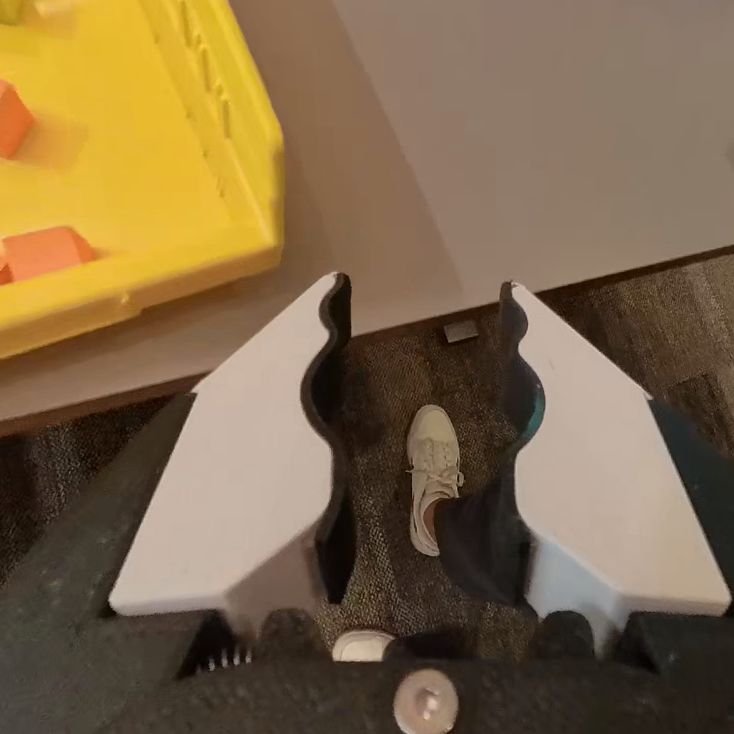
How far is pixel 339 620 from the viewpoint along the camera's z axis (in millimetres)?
1023

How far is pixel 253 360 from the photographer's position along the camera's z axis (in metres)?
0.106

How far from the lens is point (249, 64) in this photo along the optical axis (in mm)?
185

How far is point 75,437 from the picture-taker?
101.2 centimetres

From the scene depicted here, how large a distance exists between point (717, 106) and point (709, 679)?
437mm

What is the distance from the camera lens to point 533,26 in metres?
0.338

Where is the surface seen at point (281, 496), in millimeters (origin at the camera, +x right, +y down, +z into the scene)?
(-11, 18, 79)

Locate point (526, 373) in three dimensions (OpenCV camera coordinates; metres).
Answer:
(0.031, 0.001, 0.099)

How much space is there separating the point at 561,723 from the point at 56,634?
5.4 cm

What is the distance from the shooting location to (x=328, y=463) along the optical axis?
3.25 inches

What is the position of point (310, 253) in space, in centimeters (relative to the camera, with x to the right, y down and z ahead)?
(-2.7, -6.1, 28.3)

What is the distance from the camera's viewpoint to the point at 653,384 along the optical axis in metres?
1.214

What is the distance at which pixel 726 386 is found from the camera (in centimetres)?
124.6

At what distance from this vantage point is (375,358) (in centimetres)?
112.4
